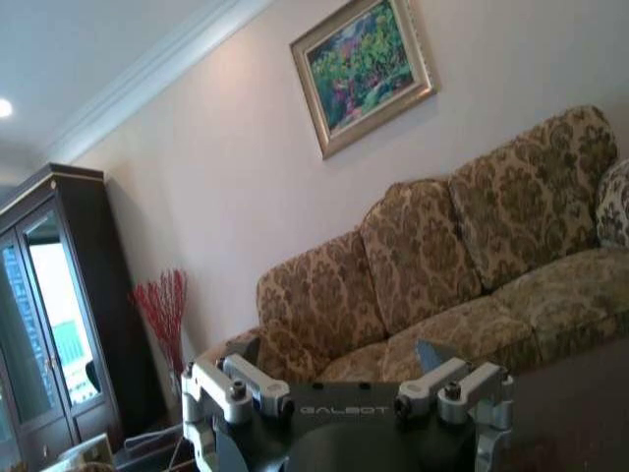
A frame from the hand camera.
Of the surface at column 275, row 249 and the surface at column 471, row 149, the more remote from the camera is the surface at column 275, row 249.
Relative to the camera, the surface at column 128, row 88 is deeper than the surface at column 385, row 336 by 0.81 m.
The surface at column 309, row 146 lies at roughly 2.20 m from the camera.
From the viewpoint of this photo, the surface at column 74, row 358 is 2.26 m away.
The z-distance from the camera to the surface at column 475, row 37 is 1.92 m.
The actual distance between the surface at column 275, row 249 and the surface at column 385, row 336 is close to 0.93 m.
